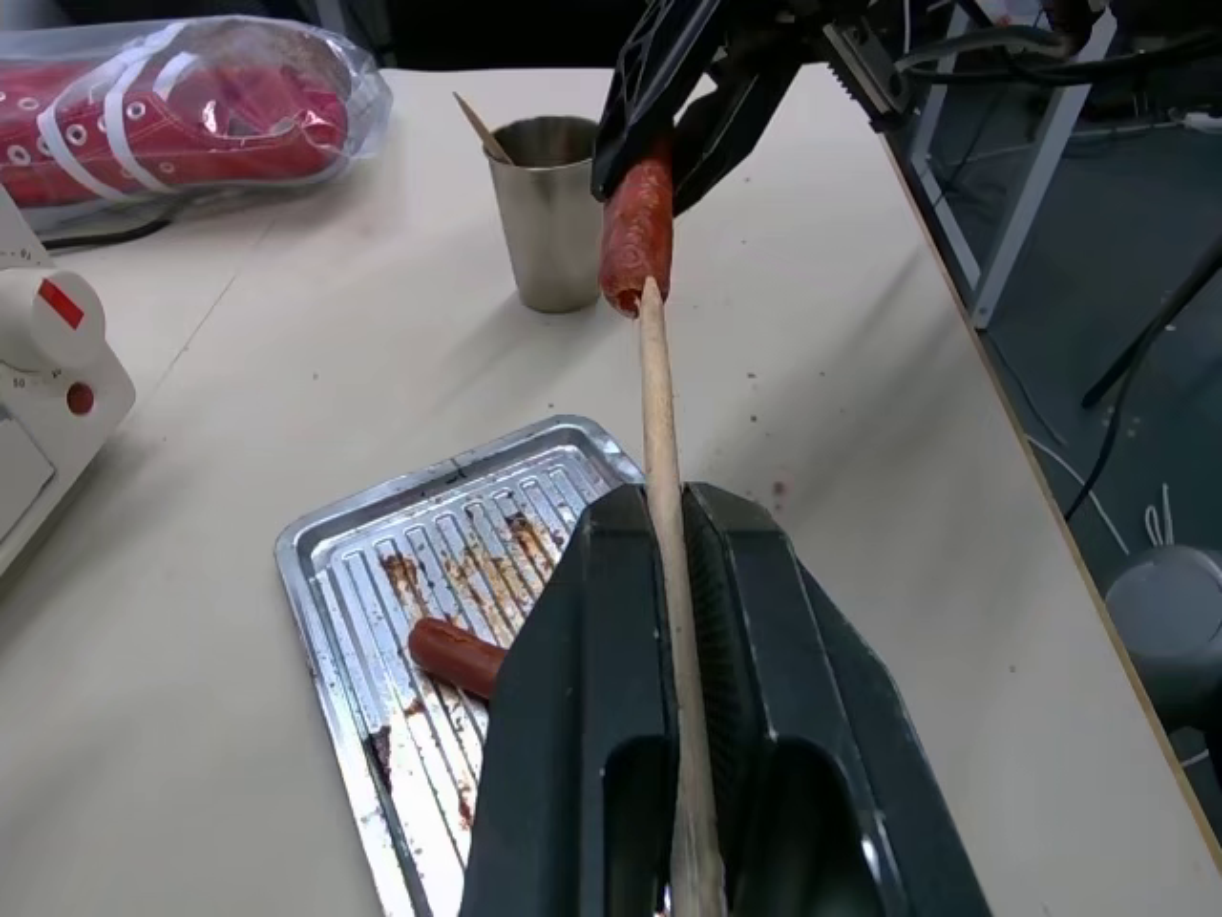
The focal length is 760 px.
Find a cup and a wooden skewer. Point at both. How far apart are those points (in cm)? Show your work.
Cup: pixel (548, 211), depth ≈ 36.5 cm
Wooden skewer: pixel (659, 419), depth ≈ 11.0 cm
Difference across the image ≈ 12.1 cm
Depth difference = 36.5 − 11.0 = 25.5 cm
Total distance = √(difference across the image² + depth difference²) = √(12.1² + 25.5²) = 28.2 cm
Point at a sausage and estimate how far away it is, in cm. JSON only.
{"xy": [638, 218], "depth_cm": 16.7}
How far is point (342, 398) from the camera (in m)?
0.36
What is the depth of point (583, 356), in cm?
38.1
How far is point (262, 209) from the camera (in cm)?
49.6
